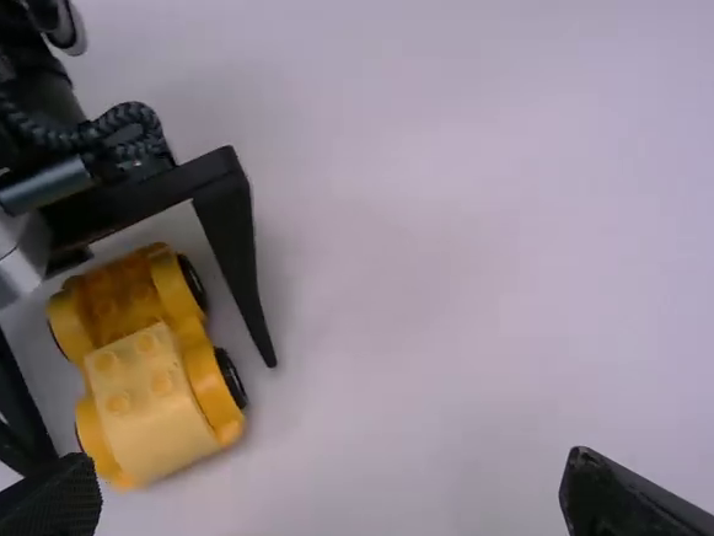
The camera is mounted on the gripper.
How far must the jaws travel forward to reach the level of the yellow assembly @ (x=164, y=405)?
2.5 in
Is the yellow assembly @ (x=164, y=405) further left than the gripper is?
Yes
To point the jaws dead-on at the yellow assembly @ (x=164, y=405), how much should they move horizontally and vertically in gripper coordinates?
2.2 in left, 1.3 in down
